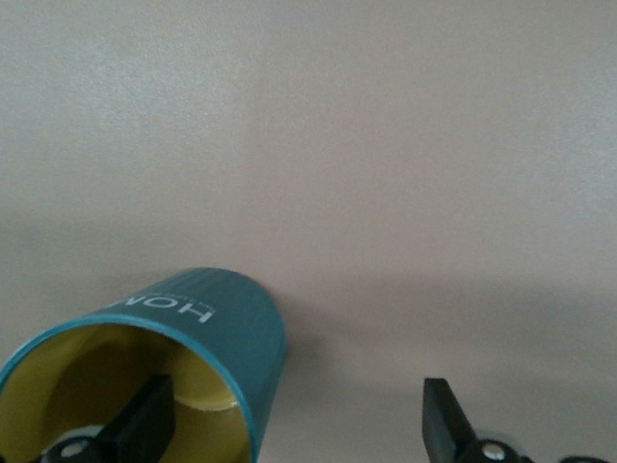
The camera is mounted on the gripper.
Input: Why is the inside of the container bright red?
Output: The inside of the container isn't red; it is yellow.
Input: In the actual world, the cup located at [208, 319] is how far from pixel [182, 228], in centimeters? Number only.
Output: 7.6
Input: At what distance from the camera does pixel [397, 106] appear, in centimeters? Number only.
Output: 20.8
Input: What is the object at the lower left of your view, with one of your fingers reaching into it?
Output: It is a blue-green cup or cup-like container lying with its open end towards me.
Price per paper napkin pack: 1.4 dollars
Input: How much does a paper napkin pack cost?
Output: A paper napkin pack costs 1.4 dollars.
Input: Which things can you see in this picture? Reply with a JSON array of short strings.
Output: ["blue-green cup with a yellow inside", "two black gripper fingers", "plain pale greyish surface"]
